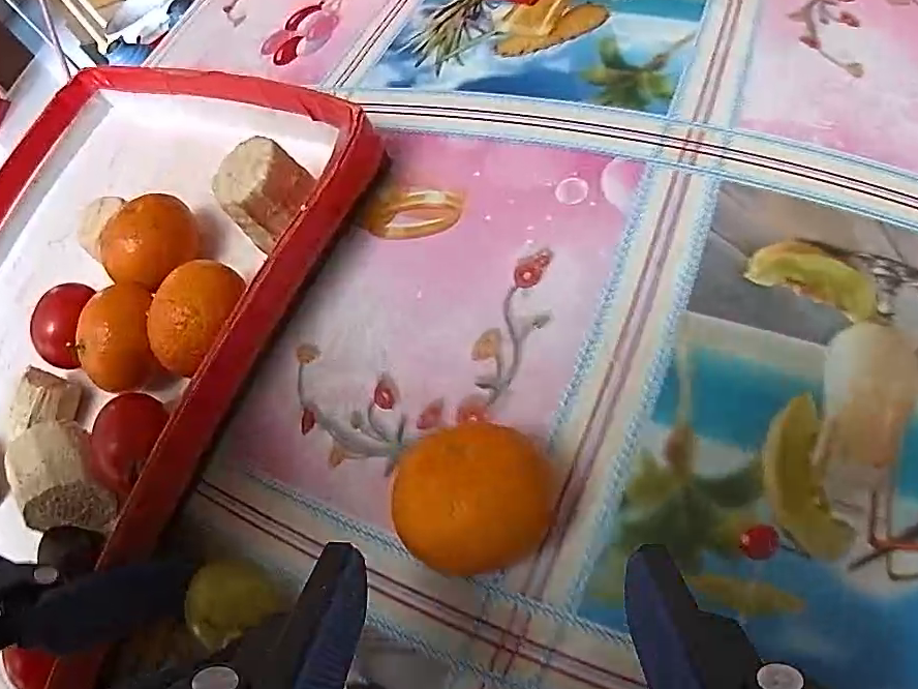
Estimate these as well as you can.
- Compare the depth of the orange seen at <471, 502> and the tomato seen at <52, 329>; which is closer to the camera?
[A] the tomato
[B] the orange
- B
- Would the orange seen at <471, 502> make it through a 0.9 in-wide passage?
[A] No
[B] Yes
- A
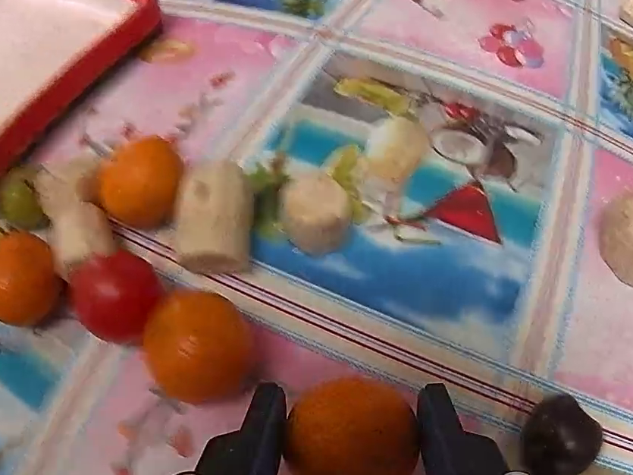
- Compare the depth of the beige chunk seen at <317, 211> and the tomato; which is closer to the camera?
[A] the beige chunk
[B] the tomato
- B
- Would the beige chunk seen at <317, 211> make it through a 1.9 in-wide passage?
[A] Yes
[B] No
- A
